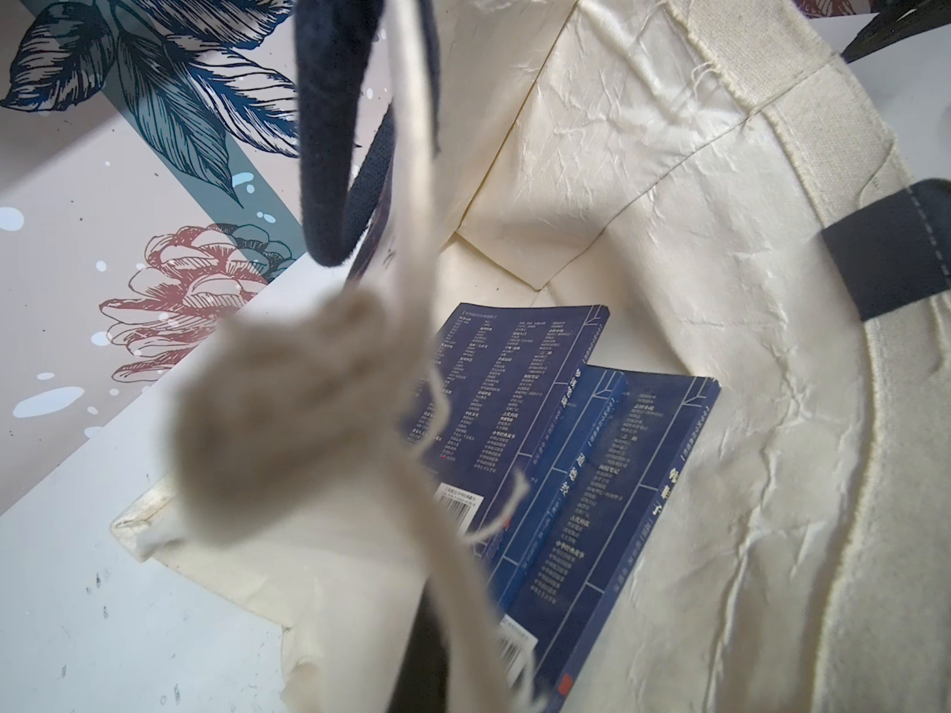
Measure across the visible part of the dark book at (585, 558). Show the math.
Real size ≈ 14.8 cm
Opposite edges: (534, 661), (676, 376)
Size in the image = √((676 − 534)² + (661 − 376)²) = 318 px
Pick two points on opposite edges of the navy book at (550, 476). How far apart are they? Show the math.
Real size ≈ 13.2 cm
Opposite edges: (490, 591), (608, 368)
Size in the image = √((608 − 490)² + (591 − 368)²) = 252 px
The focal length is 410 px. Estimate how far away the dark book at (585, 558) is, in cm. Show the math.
Distance = focal length × real size / size in the image = 410 × 14.8 / 318 = 19.1 cm
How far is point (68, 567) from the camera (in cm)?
38.0
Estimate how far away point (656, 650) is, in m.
0.150
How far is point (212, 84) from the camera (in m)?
0.490
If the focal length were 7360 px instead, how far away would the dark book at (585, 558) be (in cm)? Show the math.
Distance = focal length × real size / size in the image = 7360 × 14.8 / 318 = 342.5 cm
